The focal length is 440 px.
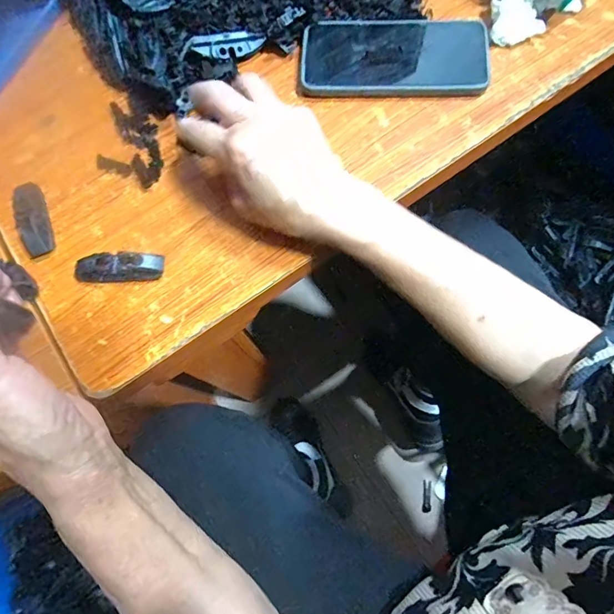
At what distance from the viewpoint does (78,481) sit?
0.228 metres

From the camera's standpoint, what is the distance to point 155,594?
0.833 ft

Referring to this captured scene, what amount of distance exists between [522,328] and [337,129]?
229 millimetres

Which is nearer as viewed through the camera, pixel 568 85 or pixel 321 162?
pixel 321 162

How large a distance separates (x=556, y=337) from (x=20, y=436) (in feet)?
1.113

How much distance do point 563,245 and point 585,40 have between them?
15.05 inches

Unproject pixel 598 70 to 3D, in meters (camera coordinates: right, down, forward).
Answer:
(0.261, -0.213, 0.396)

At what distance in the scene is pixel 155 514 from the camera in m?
0.266

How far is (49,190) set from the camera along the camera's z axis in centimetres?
40.3

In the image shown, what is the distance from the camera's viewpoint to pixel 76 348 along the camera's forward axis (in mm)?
350

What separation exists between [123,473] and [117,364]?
10.9 cm

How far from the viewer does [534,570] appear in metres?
0.263

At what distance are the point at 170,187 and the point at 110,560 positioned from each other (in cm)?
28.4

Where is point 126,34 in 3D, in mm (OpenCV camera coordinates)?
(-169, -256, 414)

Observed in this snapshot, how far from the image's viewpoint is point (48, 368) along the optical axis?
0.345 m

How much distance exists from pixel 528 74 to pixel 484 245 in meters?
0.385

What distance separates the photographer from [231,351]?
773 mm

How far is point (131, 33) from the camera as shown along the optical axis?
1.359 ft

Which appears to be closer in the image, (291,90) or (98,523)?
(98,523)

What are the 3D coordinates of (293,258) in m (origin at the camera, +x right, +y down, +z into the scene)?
(-0.011, -0.039, 0.353)

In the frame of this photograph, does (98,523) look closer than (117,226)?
Yes

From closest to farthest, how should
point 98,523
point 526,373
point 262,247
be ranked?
point 98,523
point 526,373
point 262,247

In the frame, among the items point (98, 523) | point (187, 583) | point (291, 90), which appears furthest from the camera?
point (291, 90)
